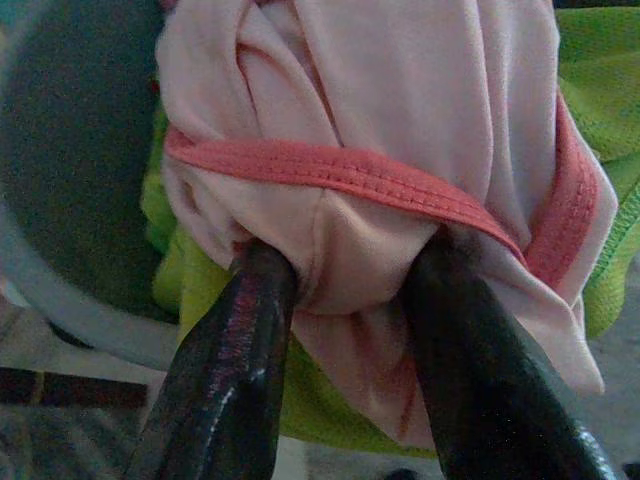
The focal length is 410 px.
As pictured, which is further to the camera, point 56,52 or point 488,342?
point 56,52

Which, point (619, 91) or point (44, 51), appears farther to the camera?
point (44, 51)

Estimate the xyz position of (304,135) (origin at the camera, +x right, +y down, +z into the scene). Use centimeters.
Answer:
(-0.4, -2.3, 8.9)

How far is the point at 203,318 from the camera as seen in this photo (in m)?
0.07

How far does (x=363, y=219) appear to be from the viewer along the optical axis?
0.263ft

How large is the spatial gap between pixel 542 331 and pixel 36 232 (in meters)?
0.20

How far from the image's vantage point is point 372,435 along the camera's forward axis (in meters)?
0.10

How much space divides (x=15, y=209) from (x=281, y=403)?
0.549 ft

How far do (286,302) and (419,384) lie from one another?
0.04 m

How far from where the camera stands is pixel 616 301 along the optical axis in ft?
0.35

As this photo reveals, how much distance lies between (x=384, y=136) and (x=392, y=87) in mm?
11

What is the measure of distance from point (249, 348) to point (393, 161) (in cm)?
4.7

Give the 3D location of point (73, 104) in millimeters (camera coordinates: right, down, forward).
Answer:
(-149, -82, 239)

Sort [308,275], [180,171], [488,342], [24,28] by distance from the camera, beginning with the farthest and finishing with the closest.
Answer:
[24,28] > [180,171] > [308,275] > [488,342]

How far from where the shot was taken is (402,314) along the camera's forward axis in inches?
3.59

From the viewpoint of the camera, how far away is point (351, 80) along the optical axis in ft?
0.29

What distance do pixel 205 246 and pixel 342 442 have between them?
61 millimetres

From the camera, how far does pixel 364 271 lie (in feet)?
0.27

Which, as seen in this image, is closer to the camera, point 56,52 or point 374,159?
point 374,159

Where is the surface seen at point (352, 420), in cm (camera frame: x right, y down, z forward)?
(0.7, 4.5, 10.1)

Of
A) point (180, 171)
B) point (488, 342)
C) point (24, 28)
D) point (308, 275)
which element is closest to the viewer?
point (488, 342)

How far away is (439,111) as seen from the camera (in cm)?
8.6

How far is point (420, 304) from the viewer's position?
0.269ft
